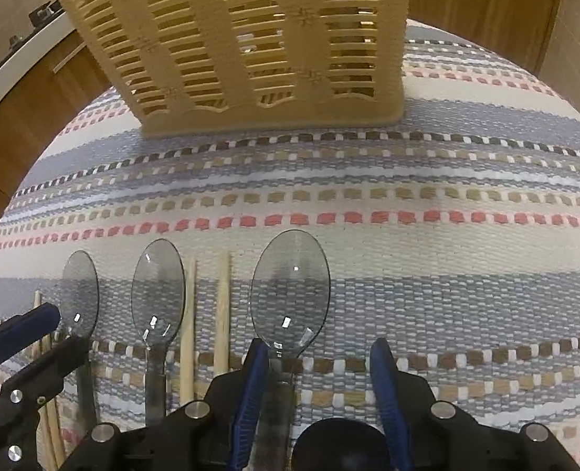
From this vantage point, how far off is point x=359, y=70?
Estimated at 15.3 cm.

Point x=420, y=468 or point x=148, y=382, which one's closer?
It's point x=420, y=468.

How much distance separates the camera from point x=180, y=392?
Close to 12.8 cm.

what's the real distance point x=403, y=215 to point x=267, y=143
Roughly 9.1 cm in a straight line.

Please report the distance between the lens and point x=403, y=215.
About 15.1 cm.

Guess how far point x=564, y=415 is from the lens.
8.8 cm, roughly.

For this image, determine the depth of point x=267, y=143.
Its depth is about 19.1 cm.

